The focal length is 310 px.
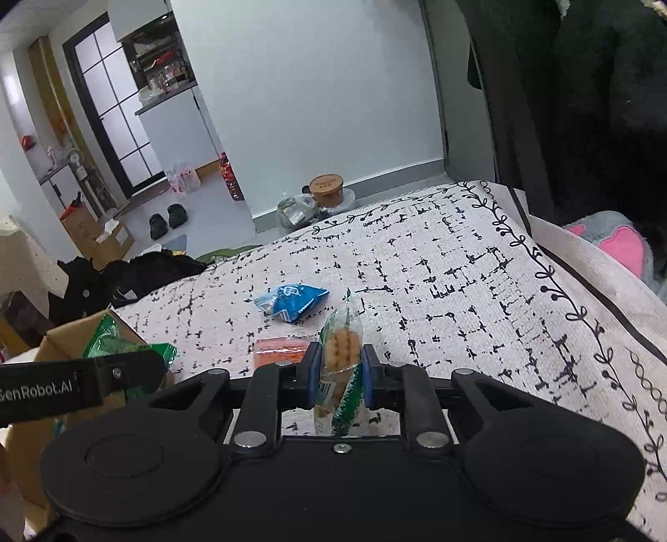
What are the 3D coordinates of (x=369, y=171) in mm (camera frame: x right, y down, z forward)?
(122, -472, 1358)

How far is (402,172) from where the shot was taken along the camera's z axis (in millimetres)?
1366

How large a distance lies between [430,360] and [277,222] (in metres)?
1.256

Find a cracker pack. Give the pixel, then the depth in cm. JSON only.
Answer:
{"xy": [340, 355], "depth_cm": 13.5}

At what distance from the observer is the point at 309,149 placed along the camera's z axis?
1.245 m

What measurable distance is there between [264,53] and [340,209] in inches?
28.07

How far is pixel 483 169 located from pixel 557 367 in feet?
3.645

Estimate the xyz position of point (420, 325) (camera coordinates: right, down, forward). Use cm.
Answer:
(6.0, 3.9, 23.6)

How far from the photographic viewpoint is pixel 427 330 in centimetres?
23.1

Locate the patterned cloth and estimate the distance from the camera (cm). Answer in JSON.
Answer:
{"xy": [459, 284], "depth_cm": 25.9}

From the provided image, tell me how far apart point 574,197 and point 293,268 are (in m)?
0.298

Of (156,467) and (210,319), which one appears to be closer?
(156,467)

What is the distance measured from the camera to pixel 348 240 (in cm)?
34.6

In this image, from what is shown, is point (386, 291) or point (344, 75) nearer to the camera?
point (386, 291)

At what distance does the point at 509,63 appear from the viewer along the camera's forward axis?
0.199 metres

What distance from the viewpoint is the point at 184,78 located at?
1879 millimetres

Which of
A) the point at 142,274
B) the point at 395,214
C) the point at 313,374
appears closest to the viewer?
the point at 313,374

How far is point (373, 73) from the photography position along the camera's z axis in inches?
42.17

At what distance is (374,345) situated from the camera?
0.763 ft
